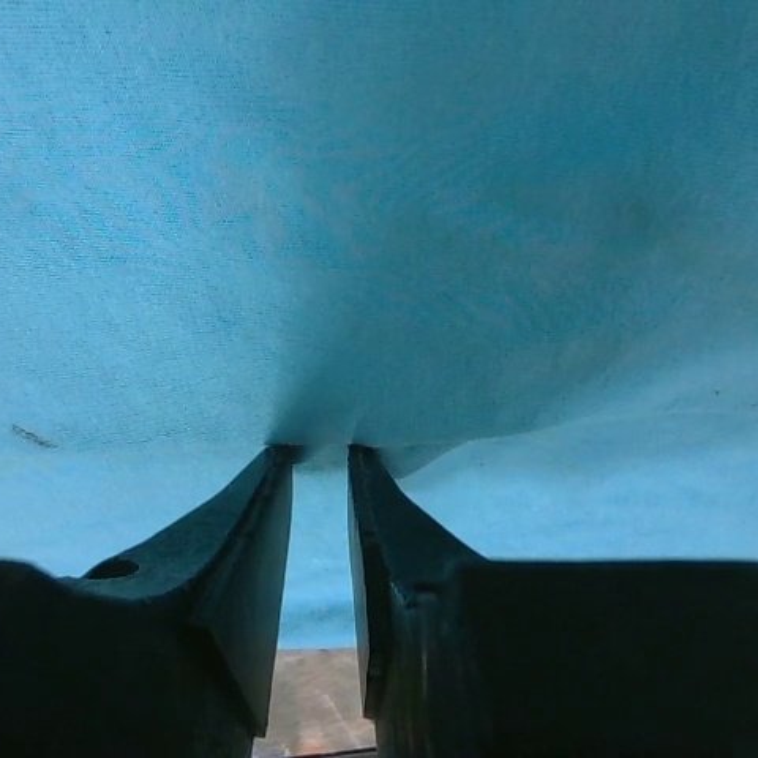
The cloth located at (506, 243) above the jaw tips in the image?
yes
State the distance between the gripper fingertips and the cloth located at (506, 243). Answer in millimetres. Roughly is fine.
70 mm
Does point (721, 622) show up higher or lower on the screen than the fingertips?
lower
